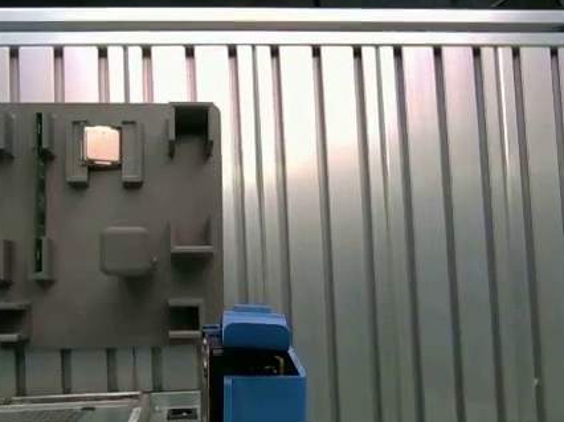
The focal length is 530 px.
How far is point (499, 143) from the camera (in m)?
0.495
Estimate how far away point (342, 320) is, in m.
0.475
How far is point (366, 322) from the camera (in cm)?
47.6
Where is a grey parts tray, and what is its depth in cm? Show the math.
Position in the image: (105, 192)
Edges: (104, 105), (104, 347)
Size in the image = 347 - 105 = 242 px
Real size: about 21.3 cm
Distance from the camera = focal length * real size / size in the image = 530 * 21.3 / 242 = 46.6 cm
